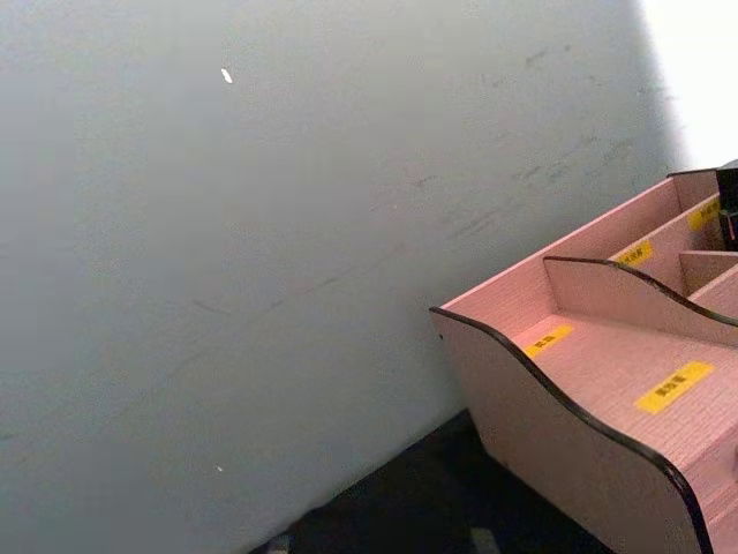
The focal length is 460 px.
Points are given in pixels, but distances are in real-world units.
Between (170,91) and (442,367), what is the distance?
1.098 feet

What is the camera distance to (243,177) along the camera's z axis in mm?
352

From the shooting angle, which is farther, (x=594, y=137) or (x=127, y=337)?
(x=594, y=137)

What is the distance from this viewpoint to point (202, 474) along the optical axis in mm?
384

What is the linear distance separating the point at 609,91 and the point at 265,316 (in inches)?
15.62

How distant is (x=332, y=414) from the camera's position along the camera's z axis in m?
0.415

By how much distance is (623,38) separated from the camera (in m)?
0.443

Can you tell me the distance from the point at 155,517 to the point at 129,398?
11.0cm

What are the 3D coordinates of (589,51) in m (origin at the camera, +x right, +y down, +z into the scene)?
(0.210, -0.210, 0.433)

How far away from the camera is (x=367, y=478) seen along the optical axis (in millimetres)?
447

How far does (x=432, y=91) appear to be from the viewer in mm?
389

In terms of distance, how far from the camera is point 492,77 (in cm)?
40.5

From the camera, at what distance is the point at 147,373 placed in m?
0.355

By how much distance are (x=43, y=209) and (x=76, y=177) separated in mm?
32

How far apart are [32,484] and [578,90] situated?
57.6cm

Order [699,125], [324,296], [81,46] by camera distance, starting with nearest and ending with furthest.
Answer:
[81,46]
[324,296]
[699,125]

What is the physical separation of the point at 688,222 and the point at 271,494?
17.23 inches

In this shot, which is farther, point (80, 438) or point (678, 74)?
point (678, 74)

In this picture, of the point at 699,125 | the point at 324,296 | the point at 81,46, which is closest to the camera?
the point at 81,46

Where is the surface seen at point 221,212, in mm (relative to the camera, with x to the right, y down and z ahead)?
(-115, -44, 352)

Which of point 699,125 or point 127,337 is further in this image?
point 699,125

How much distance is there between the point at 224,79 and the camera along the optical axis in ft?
1.098

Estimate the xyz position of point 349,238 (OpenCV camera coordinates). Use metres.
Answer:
(-0.018, -0.027, 0.389)
